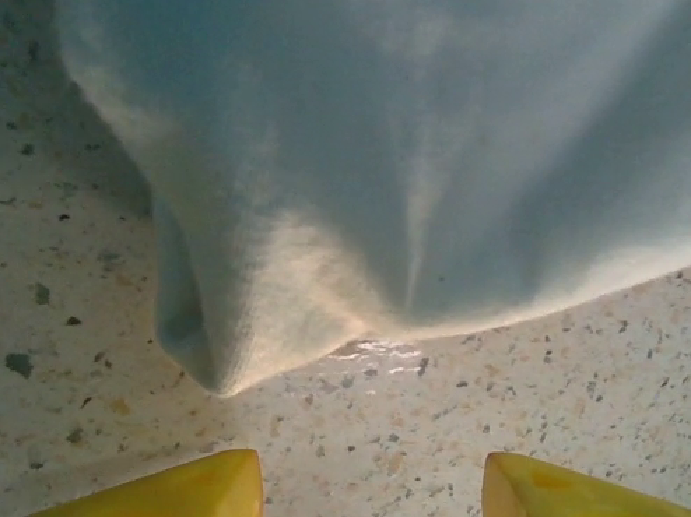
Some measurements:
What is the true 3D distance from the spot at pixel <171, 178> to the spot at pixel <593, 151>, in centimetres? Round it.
7 cm
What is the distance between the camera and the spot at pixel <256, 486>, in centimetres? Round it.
9 cm
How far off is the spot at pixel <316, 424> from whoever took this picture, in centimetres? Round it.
11 cm
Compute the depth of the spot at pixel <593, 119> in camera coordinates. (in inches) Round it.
4 in
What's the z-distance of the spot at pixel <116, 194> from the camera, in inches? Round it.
3 in
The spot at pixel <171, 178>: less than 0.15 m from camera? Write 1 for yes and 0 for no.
1
